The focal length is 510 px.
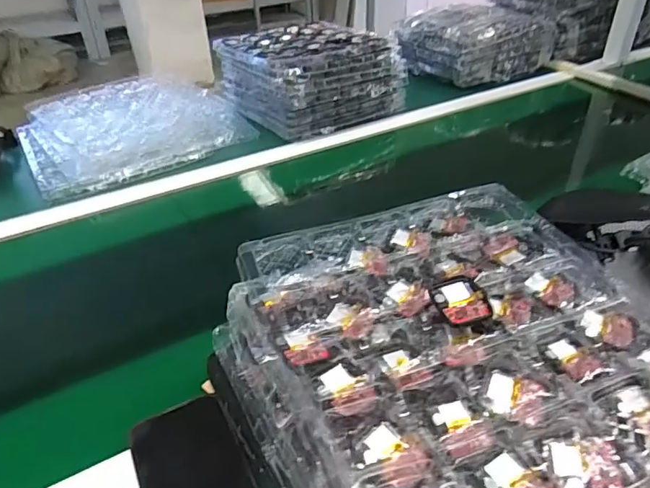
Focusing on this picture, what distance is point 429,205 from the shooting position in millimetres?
489

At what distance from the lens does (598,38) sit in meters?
1.235

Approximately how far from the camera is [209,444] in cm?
41.9

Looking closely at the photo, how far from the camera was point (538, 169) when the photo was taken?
1.435 m

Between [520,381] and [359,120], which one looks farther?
[359,120]

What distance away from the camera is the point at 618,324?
372 millimetres

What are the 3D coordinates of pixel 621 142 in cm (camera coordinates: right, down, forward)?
(73.9, -25.3, 124.8)

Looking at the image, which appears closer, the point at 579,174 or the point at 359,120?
the point at 359,120

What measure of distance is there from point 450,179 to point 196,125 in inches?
34.30

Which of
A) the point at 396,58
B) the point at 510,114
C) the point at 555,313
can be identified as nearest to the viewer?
the point at 555,313

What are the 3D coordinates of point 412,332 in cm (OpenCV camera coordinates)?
(6.5, 6.5, 37.2)

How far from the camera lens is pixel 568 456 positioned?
0.289 meters

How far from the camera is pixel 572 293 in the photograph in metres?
0.390

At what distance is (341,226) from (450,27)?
811 millimetres

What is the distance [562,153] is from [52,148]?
48.83 inches

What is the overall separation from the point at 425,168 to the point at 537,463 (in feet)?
4.212

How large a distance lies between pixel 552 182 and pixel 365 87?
780 millimetres

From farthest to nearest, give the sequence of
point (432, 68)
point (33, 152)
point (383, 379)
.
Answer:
point (432, 68) > point (33, 152) > point (383, 379)

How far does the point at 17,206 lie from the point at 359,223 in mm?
736

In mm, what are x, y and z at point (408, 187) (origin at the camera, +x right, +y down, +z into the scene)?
(253, -171, 1528)

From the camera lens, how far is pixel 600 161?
131.5 centimetres

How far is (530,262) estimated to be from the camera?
426mm

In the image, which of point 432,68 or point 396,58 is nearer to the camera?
point 396,58
